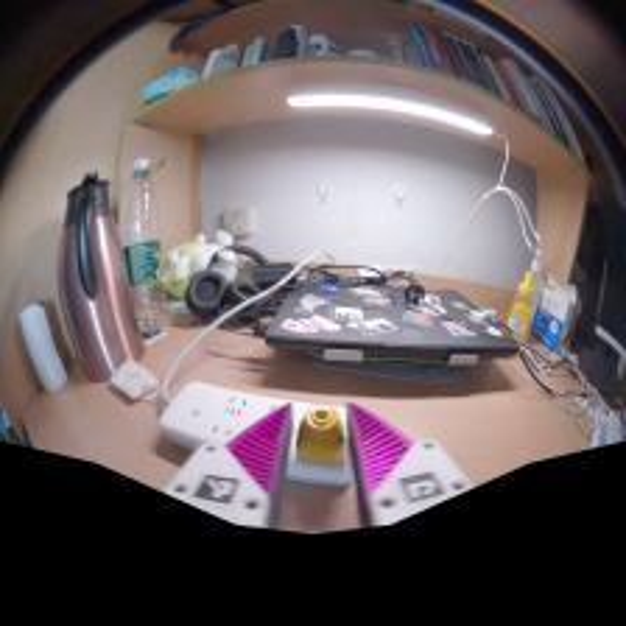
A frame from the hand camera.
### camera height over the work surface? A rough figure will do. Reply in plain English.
The camera is at 20 centimeters.

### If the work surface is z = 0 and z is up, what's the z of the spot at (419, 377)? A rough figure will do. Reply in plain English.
Its height is 0 centimeters.

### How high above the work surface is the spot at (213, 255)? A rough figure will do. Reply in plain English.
It's 11 centimeters up.

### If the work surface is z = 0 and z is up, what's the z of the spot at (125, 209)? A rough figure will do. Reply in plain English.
Its height is 23 centimeters.

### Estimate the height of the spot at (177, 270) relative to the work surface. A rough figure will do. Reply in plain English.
Its height is 9 centimeters.

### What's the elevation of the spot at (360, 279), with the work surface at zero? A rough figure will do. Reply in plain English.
Its height is 6 centimeters.

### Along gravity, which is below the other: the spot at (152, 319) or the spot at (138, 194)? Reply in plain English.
It's the spot at (152, 319).

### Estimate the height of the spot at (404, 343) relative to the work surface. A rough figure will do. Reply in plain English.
It's 6 centimeters up.

